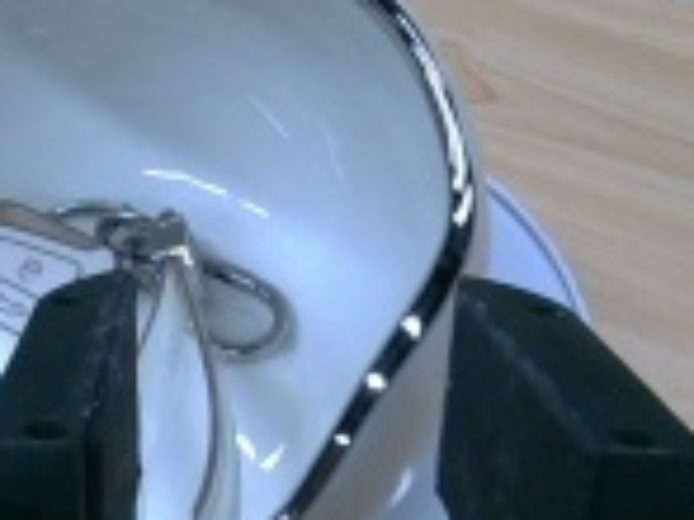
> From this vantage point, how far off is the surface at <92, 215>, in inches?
9.1in
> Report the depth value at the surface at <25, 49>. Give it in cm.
20.5cm
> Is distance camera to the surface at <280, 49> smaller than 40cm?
yes
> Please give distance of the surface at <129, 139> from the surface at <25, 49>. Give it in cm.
3.1cm
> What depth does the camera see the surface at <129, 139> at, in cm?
22.6cm
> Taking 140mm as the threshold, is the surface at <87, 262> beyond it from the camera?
yes
